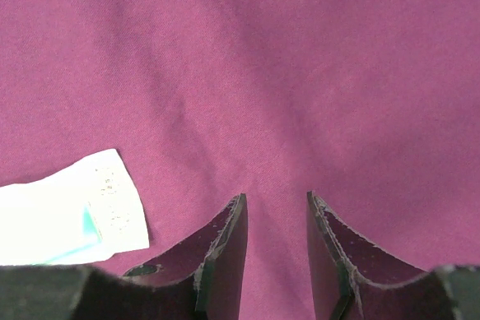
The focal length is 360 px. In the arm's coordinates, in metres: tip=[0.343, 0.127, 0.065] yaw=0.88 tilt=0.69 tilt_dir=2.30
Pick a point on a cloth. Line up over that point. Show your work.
Cloth: at (411, 89)
Where the gripper would land: (264, 172)
Gap right in the picture ≈ 0.083 m
Gap up in the picture ≈ 0.047 m
Picture right, in the arm's axes = (cos(yaw), sin(yaw)) = (cos(0.88), sin(0.88)) = (0.637, 0.771)
Picture up, in the arm's axes = (-sin(yaw), cos(yaw)) = (-0.771, 0.637)
Move = gap right × picture right + gap up × picture up = 0.083 × (0.637, 0.771) + 0.047 × (-0.771, 0.637) = (0.017, 0.094) m
Target = tip + move = (0.343, 0.127) + (0.017, 0.094) = (0.360, 0.221) m
Length of the move = √(0.017² + 0.094²) = 0.096 m
Lined up already (within 0.02 m)? 0.096 ≥ 0.02, so no
